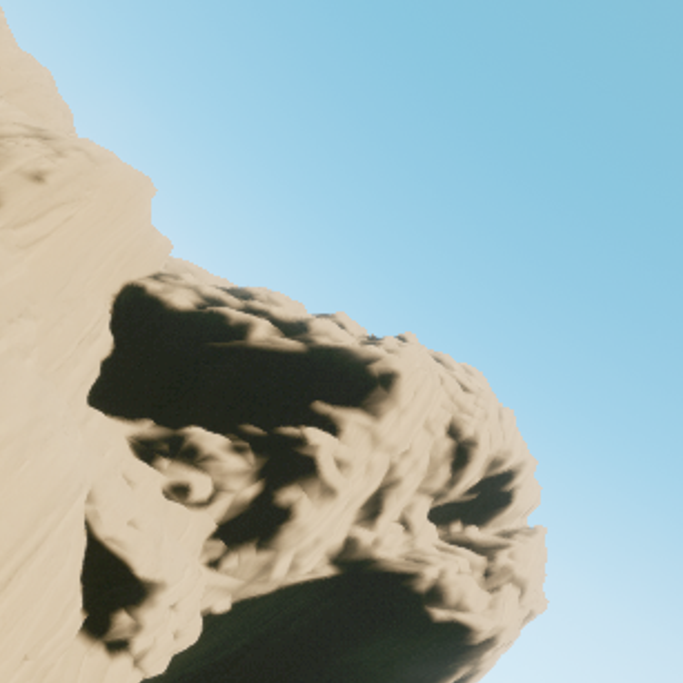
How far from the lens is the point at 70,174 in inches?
1203

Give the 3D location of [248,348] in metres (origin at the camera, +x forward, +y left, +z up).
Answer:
(37.79, 4.43, -0.19)

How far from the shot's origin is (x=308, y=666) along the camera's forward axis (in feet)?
135

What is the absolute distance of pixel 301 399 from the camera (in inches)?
1453

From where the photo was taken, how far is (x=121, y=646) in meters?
30.8

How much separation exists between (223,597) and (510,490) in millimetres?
19161

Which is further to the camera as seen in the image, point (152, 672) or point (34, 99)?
point (34, 99)

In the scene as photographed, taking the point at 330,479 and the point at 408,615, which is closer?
the point at 330,479

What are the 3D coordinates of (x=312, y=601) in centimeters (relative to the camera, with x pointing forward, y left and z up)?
(3997, 113, -1364)

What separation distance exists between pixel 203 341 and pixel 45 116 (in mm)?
19494

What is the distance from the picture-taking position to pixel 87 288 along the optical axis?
35.8 m

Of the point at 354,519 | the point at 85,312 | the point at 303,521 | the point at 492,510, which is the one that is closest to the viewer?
the point at 85,312

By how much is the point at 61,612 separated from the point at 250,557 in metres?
11.8

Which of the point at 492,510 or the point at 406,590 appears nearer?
the point at 406,590

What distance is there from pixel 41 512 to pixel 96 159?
16.9 metres

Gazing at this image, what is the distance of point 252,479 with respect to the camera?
112ft

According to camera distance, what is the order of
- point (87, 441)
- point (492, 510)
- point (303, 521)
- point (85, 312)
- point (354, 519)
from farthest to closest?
1. point (492, 510)
2. point (354, 519)
3. point (303, 521)
4. point (85, 312)
5. point (87, 441)

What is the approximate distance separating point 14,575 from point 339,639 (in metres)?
23.4

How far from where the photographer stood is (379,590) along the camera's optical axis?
130ft

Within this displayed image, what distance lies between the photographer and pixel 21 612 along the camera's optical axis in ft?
71.3

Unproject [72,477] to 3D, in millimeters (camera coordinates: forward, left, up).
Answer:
(24350, 8046, -4068)

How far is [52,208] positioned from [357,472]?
714 inches

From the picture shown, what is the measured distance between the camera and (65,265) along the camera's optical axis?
3113 centimetres
